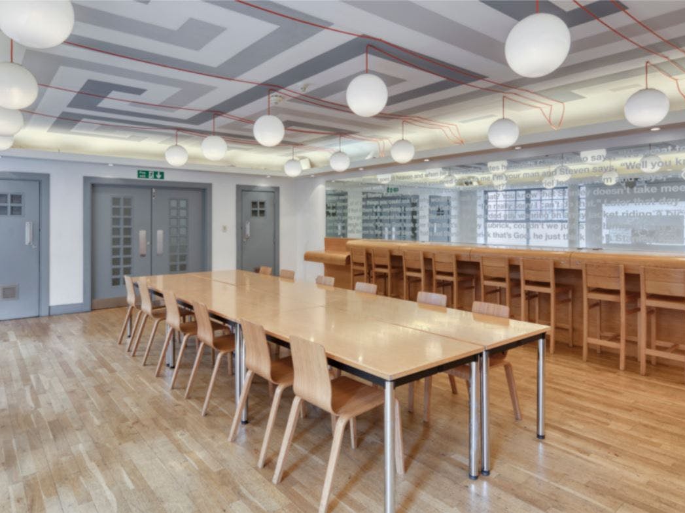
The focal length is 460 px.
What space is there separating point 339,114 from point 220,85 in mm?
1470

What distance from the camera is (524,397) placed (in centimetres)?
342

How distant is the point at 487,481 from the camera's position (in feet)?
7.58

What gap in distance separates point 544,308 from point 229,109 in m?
4.03

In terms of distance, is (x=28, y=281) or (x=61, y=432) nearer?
(x=61, y=432)

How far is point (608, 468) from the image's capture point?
7.99 ft

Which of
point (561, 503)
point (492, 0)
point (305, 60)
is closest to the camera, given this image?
point (561, 503)

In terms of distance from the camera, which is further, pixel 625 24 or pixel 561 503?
pixel 625 24

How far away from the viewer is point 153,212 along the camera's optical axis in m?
7.49

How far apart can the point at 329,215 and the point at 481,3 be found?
6022 mm

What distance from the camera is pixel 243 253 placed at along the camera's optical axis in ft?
27.8

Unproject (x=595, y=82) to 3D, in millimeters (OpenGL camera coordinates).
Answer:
(2203, 1521, -4018)

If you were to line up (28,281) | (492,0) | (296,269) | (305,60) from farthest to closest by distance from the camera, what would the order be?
(296,269) > (28,281) > (305,60) > (492,0)

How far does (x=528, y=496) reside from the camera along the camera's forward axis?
7.17 ft

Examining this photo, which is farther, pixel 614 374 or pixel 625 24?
pixel 614 374

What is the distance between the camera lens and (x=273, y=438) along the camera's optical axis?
9.03ft

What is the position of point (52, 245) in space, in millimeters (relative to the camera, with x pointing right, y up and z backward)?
(-4168, 158, -6475)

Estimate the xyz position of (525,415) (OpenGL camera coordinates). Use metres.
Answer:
(1.23, -1.07, -3.09)

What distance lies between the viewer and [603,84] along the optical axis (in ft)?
13.5

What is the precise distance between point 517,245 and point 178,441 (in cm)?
459

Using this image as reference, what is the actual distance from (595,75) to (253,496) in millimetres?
4021

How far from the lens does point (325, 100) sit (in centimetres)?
451

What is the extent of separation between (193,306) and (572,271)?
3817mm
